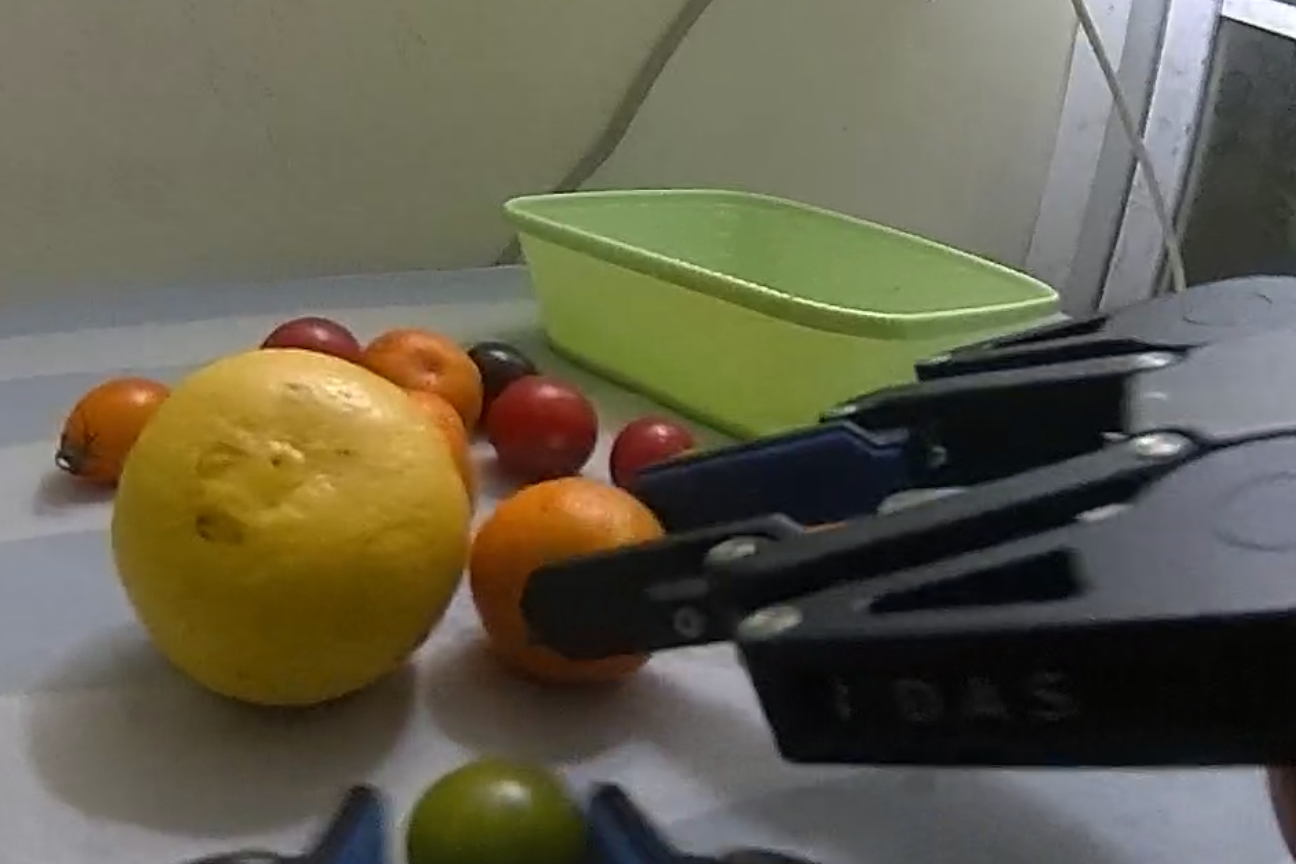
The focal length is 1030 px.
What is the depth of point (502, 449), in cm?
27.5
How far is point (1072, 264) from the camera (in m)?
0.646
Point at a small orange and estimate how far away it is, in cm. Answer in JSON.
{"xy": [117, 409], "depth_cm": 25.2}
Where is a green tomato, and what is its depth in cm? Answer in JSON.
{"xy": [491, 837], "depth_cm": 13.9}
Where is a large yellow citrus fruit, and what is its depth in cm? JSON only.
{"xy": [293, 515], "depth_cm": 16.4}
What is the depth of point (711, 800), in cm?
17.9
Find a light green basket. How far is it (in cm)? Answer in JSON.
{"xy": [751, 315], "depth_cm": 28.3}
